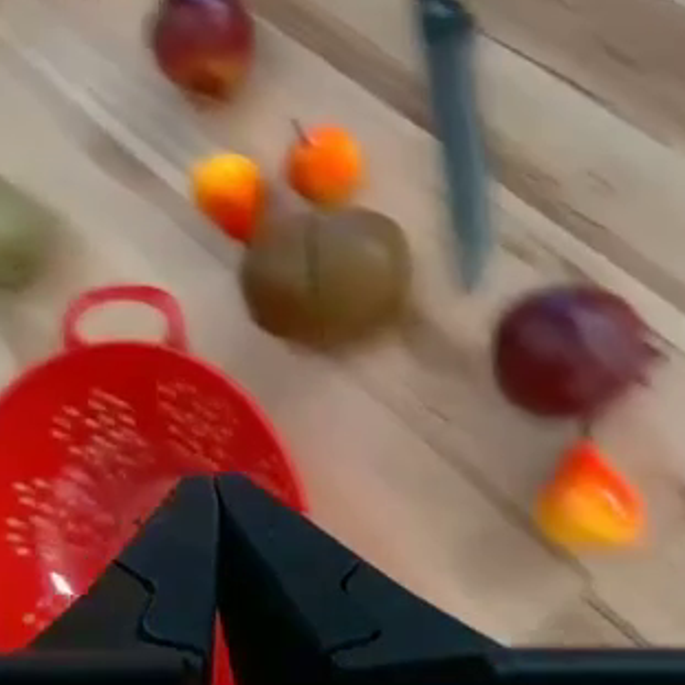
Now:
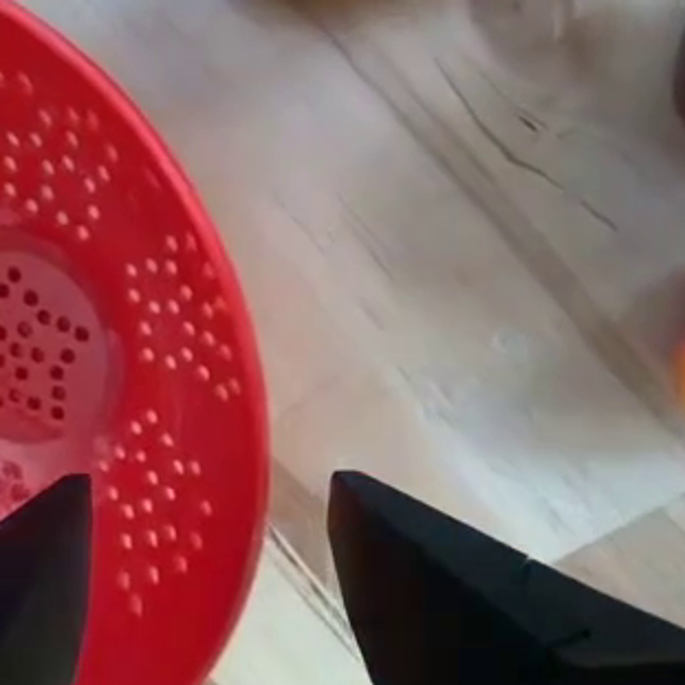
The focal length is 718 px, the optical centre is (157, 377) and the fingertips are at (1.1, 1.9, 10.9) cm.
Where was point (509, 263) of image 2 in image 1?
[450, 472]
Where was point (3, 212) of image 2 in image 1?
[171, 456]
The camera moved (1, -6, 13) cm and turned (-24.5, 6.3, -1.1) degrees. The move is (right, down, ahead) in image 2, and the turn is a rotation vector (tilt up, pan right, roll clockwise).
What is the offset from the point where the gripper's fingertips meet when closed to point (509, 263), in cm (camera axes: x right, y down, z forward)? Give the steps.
Same point in image 1: (450, 472)
Lens distortion: small
With the camera's turn undone = (450, 472) rotated by (24.5, -6.3, 1.1) degrees = (370, 165)
Disparity in x = 370 - 509 = -139 px
Pixels from centre = 370 - 157 = 213 px
Depth = (focal length * move right - pixels from centre * move ahead) / disparity = (718 * 1 - 213 * 13) / (-139) = (718 - 2769) / (-139) = -2051 / (-139) = 14.8 cm
Right of the camera = (x - centre x) * depth / focal length = (509 - 157) * 14.8 / 718 = 7.3 cm
Down from the camera = (y - centre y) * depth / focal length = (263 - 377) * 14.8 / 718 = -2.3 cm
From the fingertips = (right, down, depth) - fingertips = (7.3, -2.3, 14.8) - (1.1, 1.9, 10.9) = (6.2, -4.2, 3.9) cm
Is that point where the fingertips would close? no
